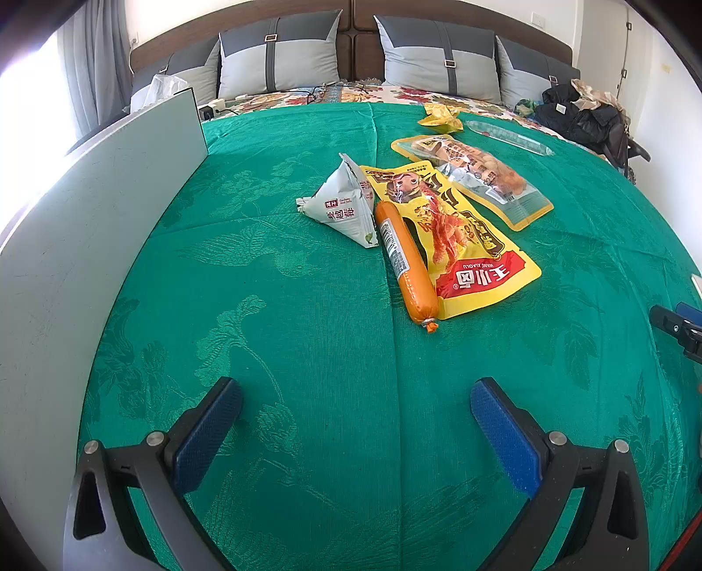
Which of point (500, 136) or point (210, 412) is the shorter distance from the camera? Reply in plain English.
Point (210, 412) is nearer the lens.
What is the depth value of point (443, 249)? Reply in plain English.
It's 14.6 centimetres away.
distance from camera to point (355, 374)? Reply in plain English.
About 11.6 centimetres.
Please tell me the depth of point (458, 497) as seen from the camera. Reply in plain English.
It's about 8.2 centimetres away.
distance from camera to point (443, 392)? Reply in plain English.
Looks like 11.0 centimetres.
How far is point (490, 501) from me, looking through this camera? Reply in plain English.
7.8 centimetres.
